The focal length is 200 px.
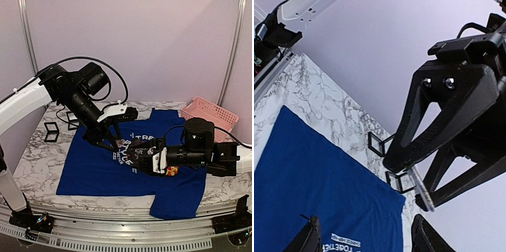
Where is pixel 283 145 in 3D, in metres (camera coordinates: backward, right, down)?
(-0.351, -0.187, 0.039)

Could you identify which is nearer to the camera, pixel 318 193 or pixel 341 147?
pixel 318 193

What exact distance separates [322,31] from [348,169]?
43.7 centimetres

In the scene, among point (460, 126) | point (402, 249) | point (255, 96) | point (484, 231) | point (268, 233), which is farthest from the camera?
point (484, 231)

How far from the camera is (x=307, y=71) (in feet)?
1.790

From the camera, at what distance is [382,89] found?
730 millimetres

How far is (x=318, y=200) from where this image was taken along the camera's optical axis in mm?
357

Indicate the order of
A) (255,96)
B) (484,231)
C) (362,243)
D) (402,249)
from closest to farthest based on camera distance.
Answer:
(255,96) < (362,243) < (402,249) < (484,231)

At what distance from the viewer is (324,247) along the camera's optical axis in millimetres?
301

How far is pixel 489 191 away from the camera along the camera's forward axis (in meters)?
0.634

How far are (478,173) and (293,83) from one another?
18.68 inches

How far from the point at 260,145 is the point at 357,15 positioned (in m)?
0.469

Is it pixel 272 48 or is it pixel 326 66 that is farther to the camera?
pixel 326 66

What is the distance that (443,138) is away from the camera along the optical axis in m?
0.101

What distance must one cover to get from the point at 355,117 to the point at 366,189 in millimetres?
255

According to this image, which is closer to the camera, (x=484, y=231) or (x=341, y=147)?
(x=341, y=147)

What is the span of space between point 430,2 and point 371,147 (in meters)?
0.501

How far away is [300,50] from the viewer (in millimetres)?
603

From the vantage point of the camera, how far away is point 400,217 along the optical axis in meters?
0.573

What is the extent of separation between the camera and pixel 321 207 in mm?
353

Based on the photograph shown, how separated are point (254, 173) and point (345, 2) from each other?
1.717ft

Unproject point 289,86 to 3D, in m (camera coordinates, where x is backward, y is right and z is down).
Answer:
(-0.449, -0.225, -0.100)

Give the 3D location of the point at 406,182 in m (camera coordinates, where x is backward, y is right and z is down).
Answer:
(-0.685, 0.095, 0.202)
